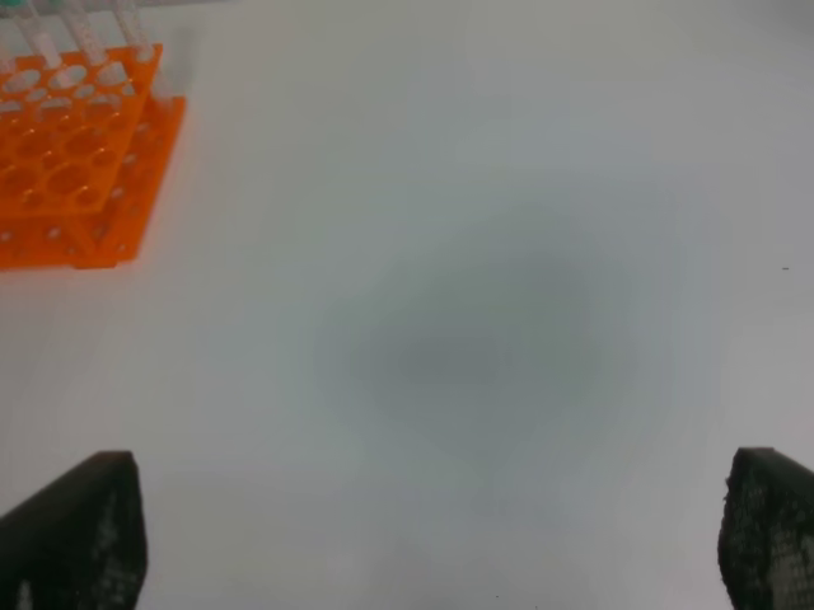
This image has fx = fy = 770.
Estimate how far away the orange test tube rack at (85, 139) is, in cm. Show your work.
Actual size ≈ 13.8 cm
Edge pixels: (92, 66), (92, 267)
Size in the image = 267 − 66 = 201 px
Distance from the camera = focal length × actual size ÷ size in the image = 770 × 13.8 ÷ 201 = 52.9 cm
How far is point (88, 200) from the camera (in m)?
0.492
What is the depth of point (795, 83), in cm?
57.6
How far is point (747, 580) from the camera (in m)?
0.117
